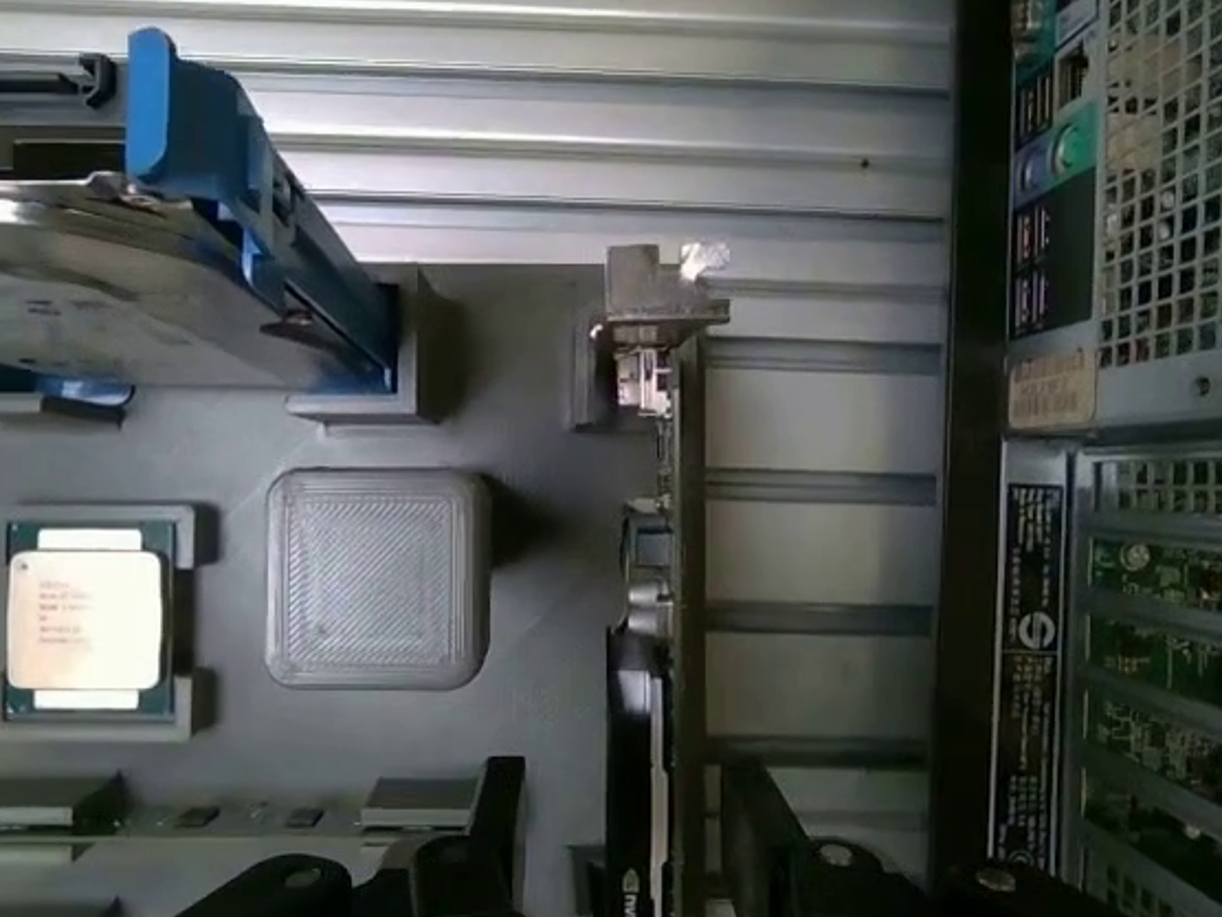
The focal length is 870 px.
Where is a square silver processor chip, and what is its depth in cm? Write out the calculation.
Location: (82, 605)
Opposite edges: (7, 620), (163, 620)
Size in the image = 163 - 7 = 156 px
Actual size ≈ 4.2 cm
Distance from the camera = focal length × actual size / size in the image = 870 × 4.2 / 156 = 23.4 cm
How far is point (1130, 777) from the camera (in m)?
0.219
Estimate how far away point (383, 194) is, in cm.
26.2
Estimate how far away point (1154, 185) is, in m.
0.184
